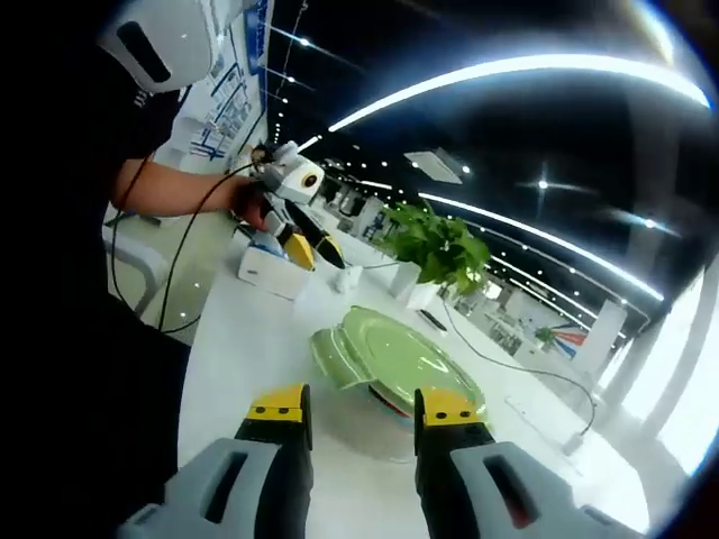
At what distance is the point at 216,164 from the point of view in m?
3.206

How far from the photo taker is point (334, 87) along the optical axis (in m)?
3.098

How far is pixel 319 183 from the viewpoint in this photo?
13.70 inches

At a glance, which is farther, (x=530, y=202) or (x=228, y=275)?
(x=530, y=202)

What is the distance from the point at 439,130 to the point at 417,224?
344.0cm

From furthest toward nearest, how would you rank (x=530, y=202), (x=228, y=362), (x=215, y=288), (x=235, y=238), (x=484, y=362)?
(x=530, y=202), (x=484, y=362), (x=235, y=238), (x=215, y=288), (x=228, y=362)

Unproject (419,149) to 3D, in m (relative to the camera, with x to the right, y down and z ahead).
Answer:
(0.866, -2.376, 3.977)

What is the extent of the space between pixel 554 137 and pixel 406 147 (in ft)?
9.691

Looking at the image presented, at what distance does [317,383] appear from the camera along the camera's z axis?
217 millimetres

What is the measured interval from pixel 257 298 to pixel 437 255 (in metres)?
0.488

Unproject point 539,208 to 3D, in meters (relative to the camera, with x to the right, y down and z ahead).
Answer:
(2.777, -1.135, 3.159)

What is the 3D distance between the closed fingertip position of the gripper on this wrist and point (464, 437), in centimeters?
6.8

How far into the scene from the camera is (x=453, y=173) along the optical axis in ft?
12.052

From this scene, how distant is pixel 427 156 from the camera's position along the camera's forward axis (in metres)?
3.660

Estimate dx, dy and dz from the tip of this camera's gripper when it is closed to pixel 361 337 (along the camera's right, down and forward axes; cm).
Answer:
(-2.1, -0.5, 6.3)

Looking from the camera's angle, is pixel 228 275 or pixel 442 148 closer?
pixel 228 275

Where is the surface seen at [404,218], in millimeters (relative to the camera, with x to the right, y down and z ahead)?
(88, -161, 646)

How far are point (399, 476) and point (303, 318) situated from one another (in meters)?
0.240

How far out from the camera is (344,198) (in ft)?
18.472

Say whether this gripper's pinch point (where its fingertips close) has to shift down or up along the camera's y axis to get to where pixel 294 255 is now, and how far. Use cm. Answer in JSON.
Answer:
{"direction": "up", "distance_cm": 8.0}

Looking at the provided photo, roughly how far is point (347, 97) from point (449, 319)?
4.095 m

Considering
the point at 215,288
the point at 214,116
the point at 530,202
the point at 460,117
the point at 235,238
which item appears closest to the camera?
the point at 215,288

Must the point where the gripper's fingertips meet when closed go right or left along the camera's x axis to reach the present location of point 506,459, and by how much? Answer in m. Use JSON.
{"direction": "right", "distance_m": 0.027}

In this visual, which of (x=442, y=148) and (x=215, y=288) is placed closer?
(x=215, y=288)

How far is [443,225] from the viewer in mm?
643

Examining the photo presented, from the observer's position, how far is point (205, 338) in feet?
0.562

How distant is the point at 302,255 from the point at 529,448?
486 millimetres
